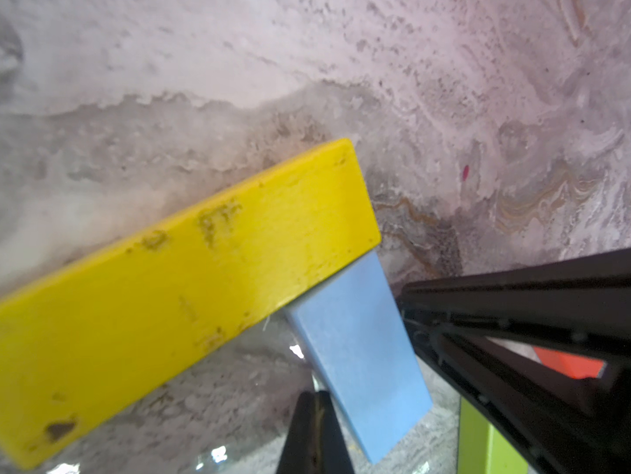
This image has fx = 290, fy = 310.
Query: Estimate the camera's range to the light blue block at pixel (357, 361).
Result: Close to 3.3in.
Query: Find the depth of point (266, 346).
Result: It's roughly 3.5in from the lens.
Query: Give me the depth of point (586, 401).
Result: 3.5in from the camera.
